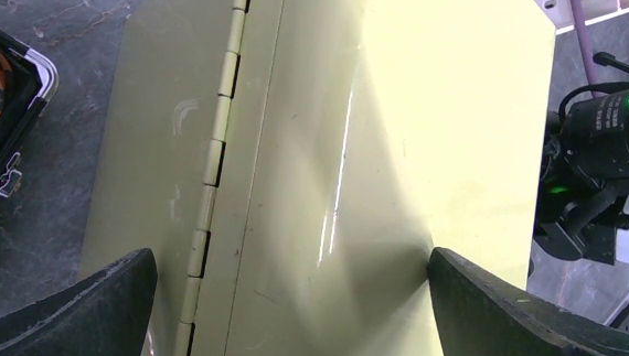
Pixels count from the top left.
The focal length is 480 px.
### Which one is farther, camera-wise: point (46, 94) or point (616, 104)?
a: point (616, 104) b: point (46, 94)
a: point (616, 104)

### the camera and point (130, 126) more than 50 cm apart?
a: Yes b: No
b: No

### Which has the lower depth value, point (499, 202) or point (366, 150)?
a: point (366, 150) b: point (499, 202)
a: point (366, 150)

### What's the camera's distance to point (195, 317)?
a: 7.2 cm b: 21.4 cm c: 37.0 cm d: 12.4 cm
d: 12.4 cm

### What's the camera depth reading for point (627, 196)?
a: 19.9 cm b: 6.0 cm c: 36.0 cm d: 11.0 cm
c: 36.0 cm

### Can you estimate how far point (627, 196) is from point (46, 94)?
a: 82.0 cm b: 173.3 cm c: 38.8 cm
c: 38.8 cm

